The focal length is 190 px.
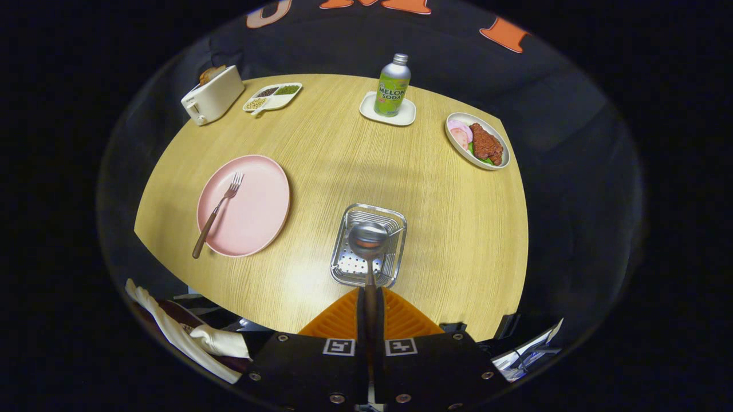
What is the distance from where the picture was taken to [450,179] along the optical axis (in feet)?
1.152

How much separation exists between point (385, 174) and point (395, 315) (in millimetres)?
285

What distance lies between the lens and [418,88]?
457 mm

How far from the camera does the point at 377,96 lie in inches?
13.09

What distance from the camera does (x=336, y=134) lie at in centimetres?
36.0

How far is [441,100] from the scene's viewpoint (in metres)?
0.450

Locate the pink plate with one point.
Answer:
(245, 206)

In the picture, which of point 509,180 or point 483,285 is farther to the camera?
point 509,180

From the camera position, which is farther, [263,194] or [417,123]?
[417,123]

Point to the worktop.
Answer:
(343, 166)

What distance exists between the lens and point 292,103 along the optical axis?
1.258ft

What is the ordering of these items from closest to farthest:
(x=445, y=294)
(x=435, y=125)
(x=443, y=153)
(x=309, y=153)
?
(x=445, y=294) → (x=309, y=153) → (x=443, y=153) → (x=435, y=125)

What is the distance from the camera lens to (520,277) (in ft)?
0.967

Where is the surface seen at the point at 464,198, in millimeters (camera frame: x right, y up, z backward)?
(184, 34, -339)

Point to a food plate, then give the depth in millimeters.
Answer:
(477, 141), 370 millimeters

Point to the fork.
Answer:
[207,229]

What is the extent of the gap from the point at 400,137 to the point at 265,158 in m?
0.281

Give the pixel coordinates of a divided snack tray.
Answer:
(272,96)

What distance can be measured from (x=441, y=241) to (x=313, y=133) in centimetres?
35.4

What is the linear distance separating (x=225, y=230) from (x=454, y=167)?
0.476 metres

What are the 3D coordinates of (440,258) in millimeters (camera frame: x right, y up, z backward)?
(117, -86, -294)

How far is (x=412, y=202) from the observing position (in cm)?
32.4

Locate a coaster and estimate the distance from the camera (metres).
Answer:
(402, 118), 0.390 metres
